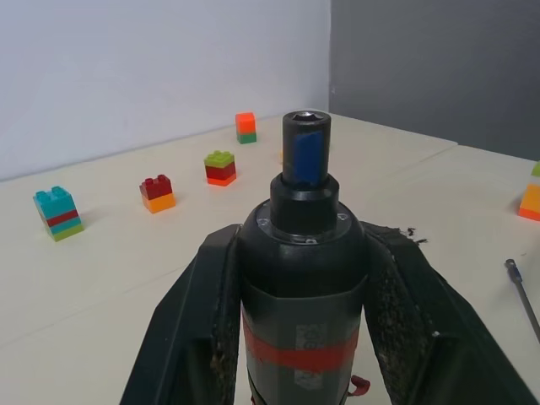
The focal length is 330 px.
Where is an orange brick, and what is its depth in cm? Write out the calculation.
Location: (165, 202)
Edges: (145, 204), (175, 202)
Size in pixels = sqrt((175 - 145)**2 + (204 - 202)**2) = 30 px
Physical size ~ 3.6 cm
Distance = focal length * physical size / size in pixels = 330 * 3.6 / 30 = 39.6 cm
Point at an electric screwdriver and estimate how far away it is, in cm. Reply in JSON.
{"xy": [293, 274], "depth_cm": 7.5}
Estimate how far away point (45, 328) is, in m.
0.249
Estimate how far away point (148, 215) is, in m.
0.401
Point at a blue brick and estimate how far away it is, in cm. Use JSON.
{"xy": [53, 202], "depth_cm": 35.5}
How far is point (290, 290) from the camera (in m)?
0.076
